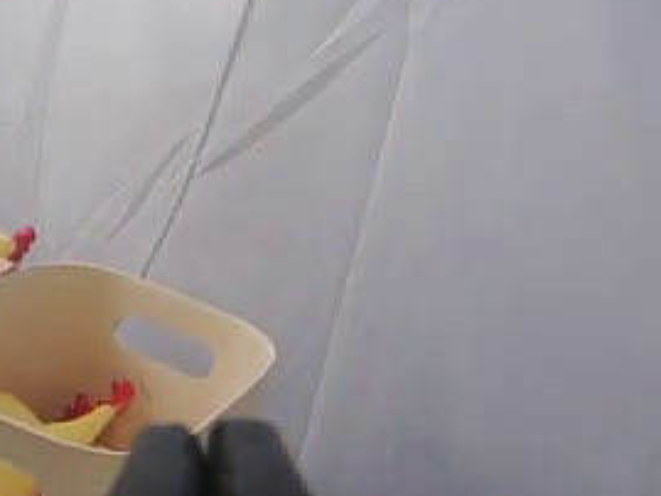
- checking depth order, the spot at 266,295 or the spot at 259,462 nearer the camera?
Options: the spot at 259,462 | the spot at 266,295
- the spot at 259,462
- How much more distant from the viewpoint is the spot at 482,197 than the spot at 1,278?
Options: 256 mm | 118 mm | 55 mm
- 118 mm
- So how far away from us is the spot at 28,182 in this picture?
Options: 2857 mm | 1709 mm | 1022 mm | 4776 mm
- 1022 mm
